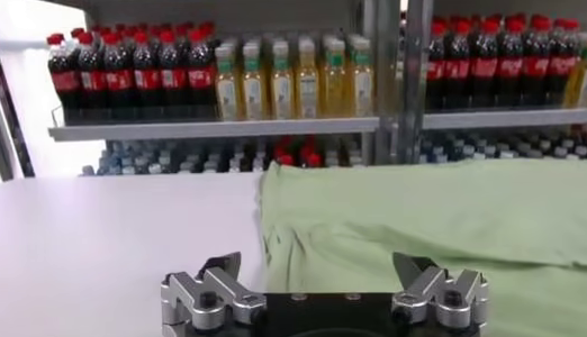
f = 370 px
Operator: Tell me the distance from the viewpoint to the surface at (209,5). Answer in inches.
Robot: 47.1
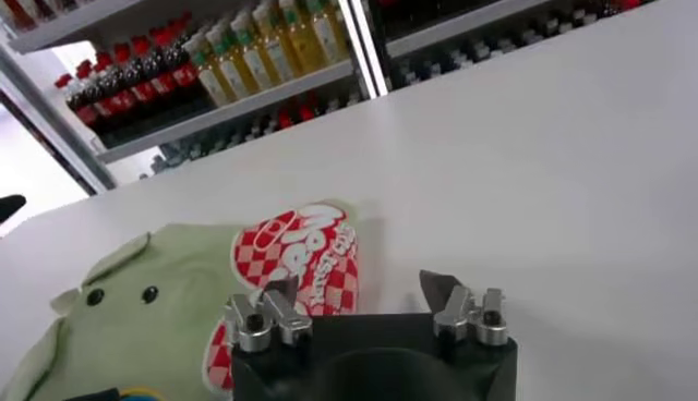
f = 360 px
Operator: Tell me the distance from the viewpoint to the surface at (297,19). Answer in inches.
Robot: 37.6
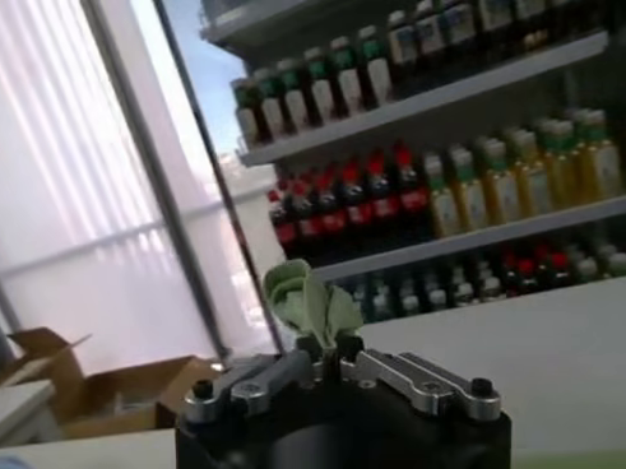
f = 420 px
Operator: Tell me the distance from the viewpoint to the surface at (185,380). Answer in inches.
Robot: 75.4
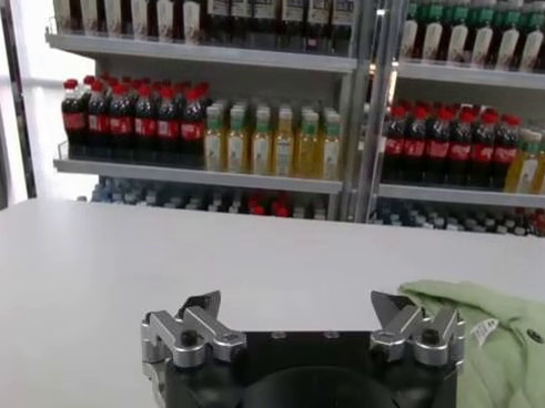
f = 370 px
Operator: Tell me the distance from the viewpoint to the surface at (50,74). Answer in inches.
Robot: 67.0
